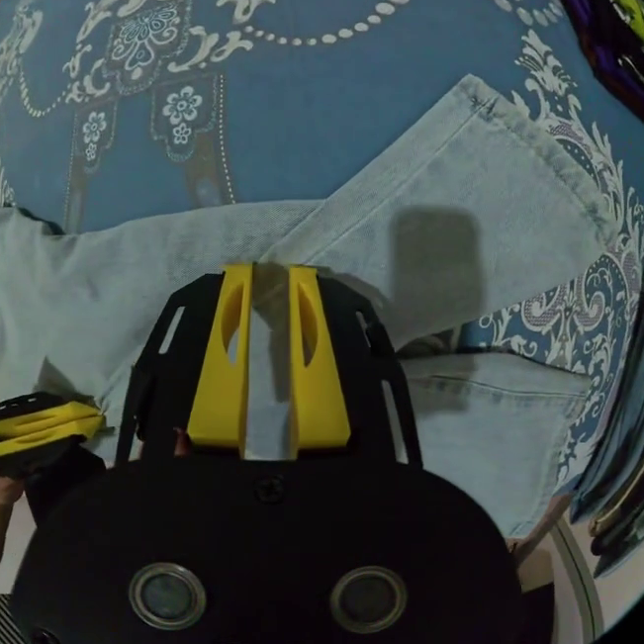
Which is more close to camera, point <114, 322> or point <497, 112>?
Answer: Point <497, 112>.
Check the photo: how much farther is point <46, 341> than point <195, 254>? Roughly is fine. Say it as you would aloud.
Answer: Three centimetres.
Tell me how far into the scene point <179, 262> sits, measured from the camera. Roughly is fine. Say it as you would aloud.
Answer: Twenty-one centimetres.
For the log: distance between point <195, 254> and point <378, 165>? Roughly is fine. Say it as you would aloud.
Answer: Sixteen centimetres.
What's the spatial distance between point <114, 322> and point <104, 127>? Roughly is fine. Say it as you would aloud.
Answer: Twenty-two centimetres.
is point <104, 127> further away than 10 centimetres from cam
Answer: Yes.
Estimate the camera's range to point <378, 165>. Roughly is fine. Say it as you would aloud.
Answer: Eighteen centimetres.
